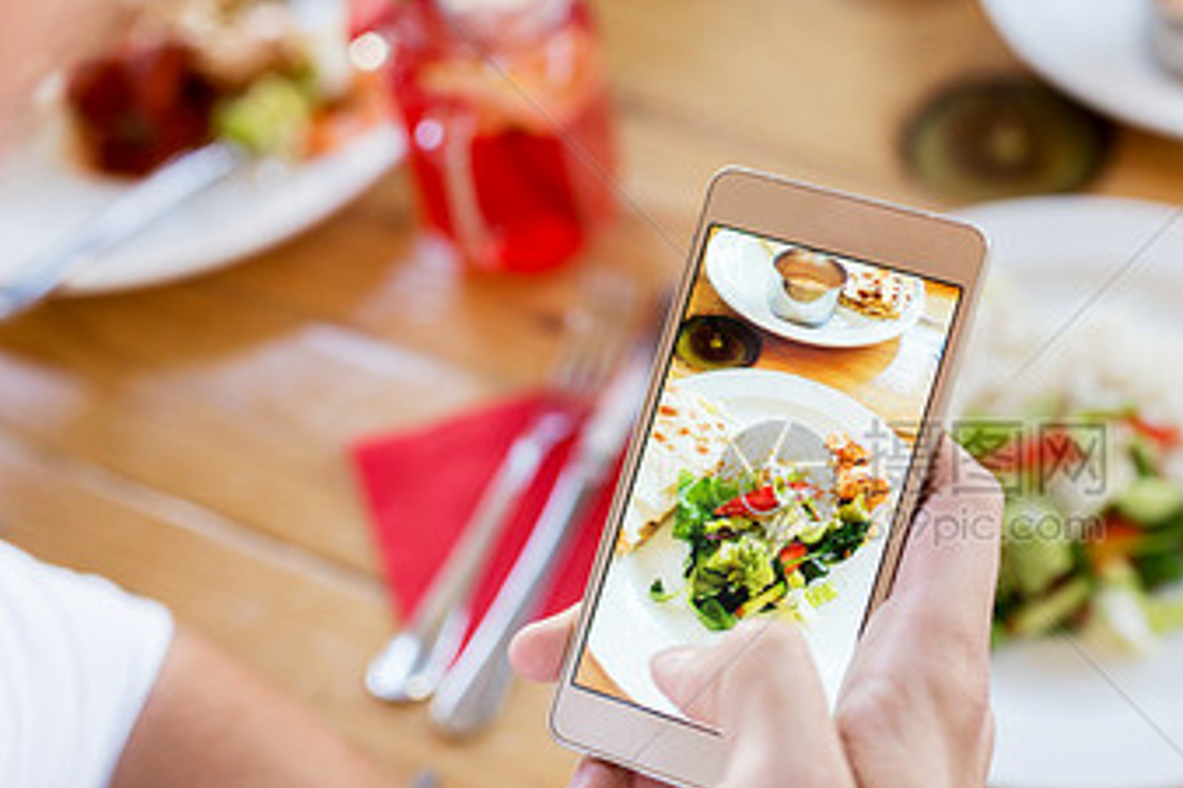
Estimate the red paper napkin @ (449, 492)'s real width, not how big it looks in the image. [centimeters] 9.2 cm.
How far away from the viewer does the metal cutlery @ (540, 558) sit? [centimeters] 77.1 cm.
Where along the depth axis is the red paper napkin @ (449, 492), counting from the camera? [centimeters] 81.9 cm.
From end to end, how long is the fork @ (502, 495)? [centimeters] 17.0 cm.
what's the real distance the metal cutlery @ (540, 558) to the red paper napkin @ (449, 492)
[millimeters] 67 mm.
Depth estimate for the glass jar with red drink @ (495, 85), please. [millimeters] 851 mm.
